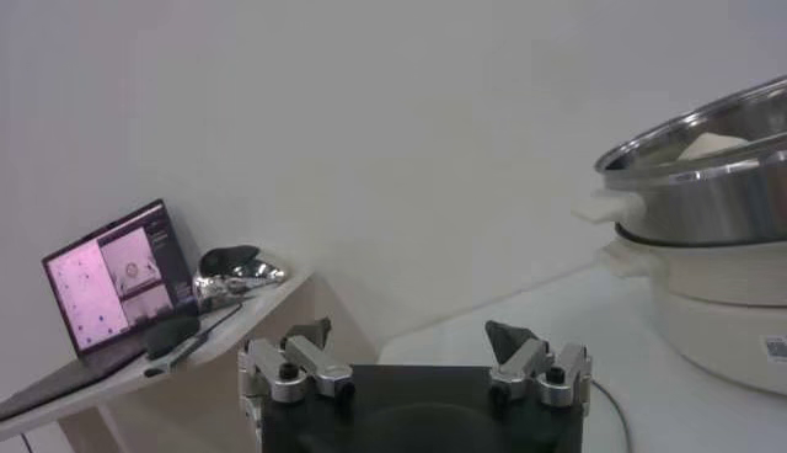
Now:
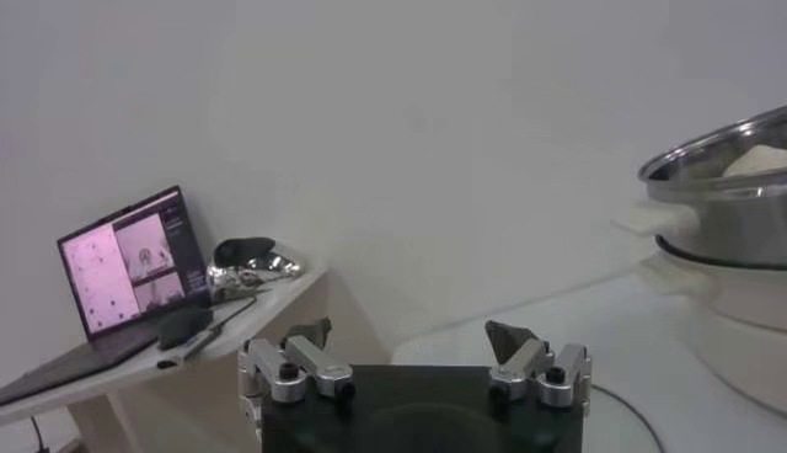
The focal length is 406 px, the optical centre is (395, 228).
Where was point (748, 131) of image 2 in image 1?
[694, 121]
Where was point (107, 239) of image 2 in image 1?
[93, 255]
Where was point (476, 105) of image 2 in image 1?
[447, 107]
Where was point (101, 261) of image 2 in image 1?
[87, 278]
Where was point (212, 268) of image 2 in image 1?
[198, 279]
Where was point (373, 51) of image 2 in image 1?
[345, 59]
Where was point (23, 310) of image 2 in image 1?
[11, 331]
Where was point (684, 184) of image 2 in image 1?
[629, 172]
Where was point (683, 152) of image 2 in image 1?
[636, 143]
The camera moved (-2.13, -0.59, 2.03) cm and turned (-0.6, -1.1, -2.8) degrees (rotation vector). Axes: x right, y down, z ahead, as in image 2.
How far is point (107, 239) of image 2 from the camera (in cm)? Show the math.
In image 1: (93, 255)
Lens distortion: small
Corrected for the turn = (93, 255) rotated by (0.6, 1.1, 2.8) degrees = (104, 236)
Disparity in x = 104 - 107 = -3 px, too small to triangulate
Depth ~ 90.3 cm
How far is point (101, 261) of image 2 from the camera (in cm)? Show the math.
In image 1: (87, 278)
Lens distortion: small
Corrected for the turn = (87, 278) rotated by (0.6, 1.1, 2.8) degrees = (97, 258)
Disparity in x = 97 - 101 = -4 px, too small to triangulate
Depth ~ 91.2 cm
